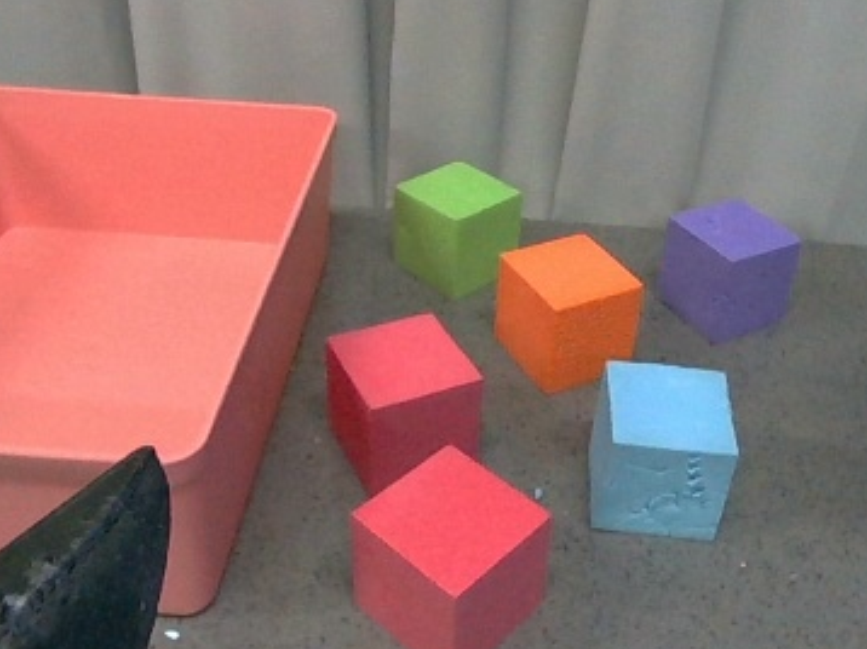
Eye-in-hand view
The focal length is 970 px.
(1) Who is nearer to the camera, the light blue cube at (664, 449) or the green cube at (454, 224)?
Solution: The light blue cube
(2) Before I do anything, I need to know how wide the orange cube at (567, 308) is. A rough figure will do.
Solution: Around 82 millimeters
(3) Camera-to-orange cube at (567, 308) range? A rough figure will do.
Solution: Around 521 millimeters
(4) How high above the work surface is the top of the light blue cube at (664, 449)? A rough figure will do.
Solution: Around 60 millimeters
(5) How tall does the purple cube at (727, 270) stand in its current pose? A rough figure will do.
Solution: Around 63 millimeters
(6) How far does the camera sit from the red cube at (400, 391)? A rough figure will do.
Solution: Around 457 millimeters
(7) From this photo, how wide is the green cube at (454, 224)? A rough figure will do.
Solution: Around 81 millimeters
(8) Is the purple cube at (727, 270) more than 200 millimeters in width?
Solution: No
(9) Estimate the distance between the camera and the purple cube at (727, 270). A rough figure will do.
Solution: Around 576 millimeters
